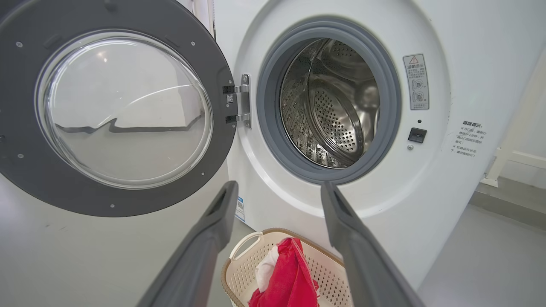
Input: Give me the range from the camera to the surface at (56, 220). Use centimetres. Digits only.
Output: 78
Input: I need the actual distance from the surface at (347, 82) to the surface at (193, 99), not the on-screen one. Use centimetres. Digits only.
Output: 50
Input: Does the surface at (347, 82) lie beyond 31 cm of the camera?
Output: yes
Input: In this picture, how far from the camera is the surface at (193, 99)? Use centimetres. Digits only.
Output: 44
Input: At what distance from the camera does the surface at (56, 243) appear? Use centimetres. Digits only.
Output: 69
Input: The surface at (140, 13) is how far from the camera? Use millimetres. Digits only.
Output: 355
